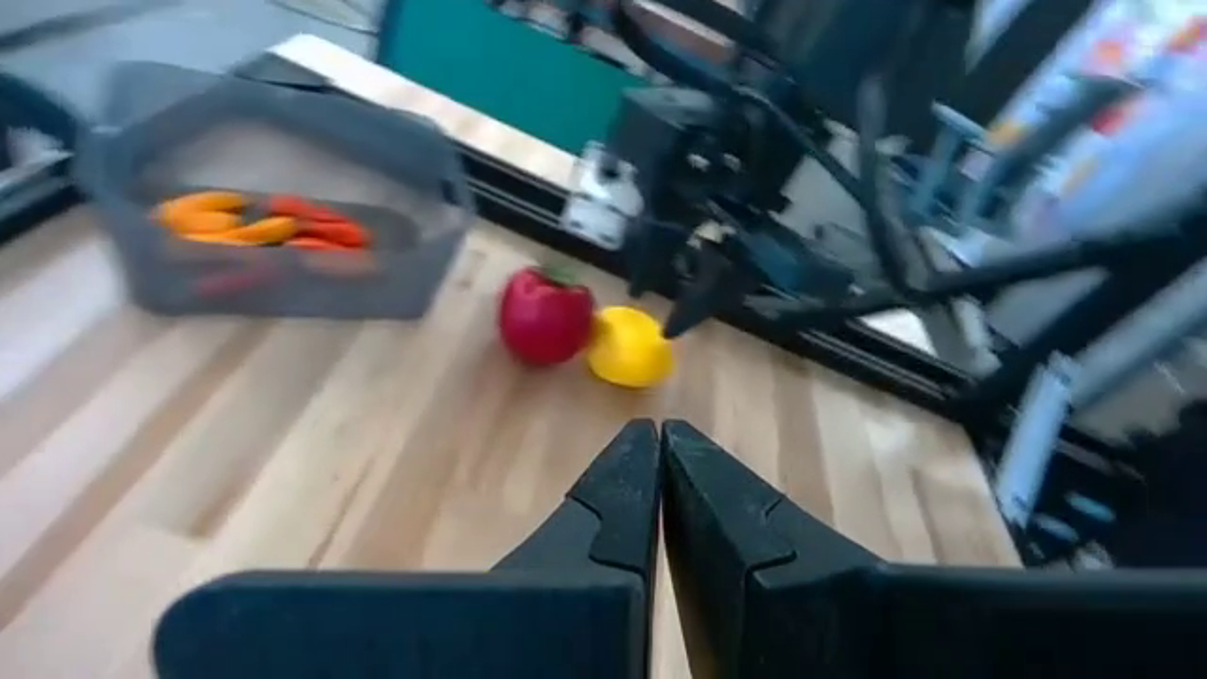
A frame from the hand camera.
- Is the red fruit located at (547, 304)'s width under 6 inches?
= yep
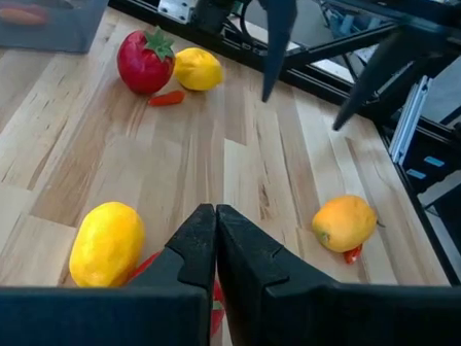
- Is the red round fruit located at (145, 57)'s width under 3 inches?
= yep
